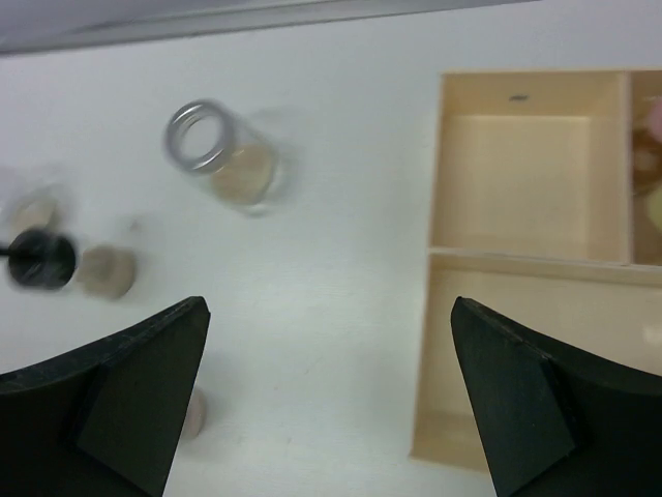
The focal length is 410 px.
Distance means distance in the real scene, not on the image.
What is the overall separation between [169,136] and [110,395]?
1.126ft

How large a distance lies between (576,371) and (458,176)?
14.19 inches

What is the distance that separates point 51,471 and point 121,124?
0.55m

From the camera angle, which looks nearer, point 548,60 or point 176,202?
point 548,60

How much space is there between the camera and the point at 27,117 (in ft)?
1.87

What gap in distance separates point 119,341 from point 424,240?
13.66 inches

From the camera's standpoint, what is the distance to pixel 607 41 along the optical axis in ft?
1.35

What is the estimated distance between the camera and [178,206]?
48.4 cm

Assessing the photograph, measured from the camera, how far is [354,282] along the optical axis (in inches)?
16.47

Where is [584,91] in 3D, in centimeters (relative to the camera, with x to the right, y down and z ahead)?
(23.1, -13.9, 36.2)

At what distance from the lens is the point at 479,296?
1.266 ft

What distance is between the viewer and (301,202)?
0.45 metres

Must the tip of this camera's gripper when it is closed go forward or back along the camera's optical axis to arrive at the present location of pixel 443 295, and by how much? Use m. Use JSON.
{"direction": "forward", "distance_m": 0.244}

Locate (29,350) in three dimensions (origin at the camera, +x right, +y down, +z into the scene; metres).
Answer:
(-0.362, 0.126, 0.489)

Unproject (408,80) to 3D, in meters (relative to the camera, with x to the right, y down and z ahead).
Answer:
(0.090, -0.186, 0.452)

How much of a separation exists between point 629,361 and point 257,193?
0.39 metres

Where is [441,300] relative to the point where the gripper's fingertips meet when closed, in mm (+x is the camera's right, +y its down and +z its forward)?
(110, 31, 244)

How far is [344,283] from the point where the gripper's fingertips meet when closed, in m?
0.27

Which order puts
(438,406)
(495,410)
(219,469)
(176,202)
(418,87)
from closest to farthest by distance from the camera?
(495,410) → (438,406) → (219,469) → (418,87) → (176,202)

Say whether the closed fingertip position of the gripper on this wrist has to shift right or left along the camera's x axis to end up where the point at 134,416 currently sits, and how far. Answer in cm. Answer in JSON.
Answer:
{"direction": "left", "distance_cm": 4.6}

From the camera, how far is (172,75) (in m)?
0.53

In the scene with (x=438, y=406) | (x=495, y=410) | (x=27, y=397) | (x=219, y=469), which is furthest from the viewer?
(x=219, y=469)

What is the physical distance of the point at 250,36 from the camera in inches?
20.18

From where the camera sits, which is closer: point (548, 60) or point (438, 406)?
point (438, 406)

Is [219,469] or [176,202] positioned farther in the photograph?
[176,202]

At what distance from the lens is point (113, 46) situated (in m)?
0.56

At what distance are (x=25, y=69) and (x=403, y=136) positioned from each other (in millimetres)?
566
